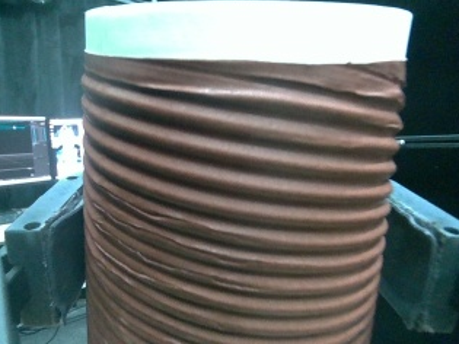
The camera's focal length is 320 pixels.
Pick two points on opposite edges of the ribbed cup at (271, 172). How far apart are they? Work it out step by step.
Physical span ≈ 6.0 cm
Opposite edges: (85, 172), (392, 172)
Apparent span = 392 − 85 = 307 px
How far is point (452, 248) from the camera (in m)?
0.065
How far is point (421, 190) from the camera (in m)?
0.990
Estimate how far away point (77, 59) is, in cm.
197.5
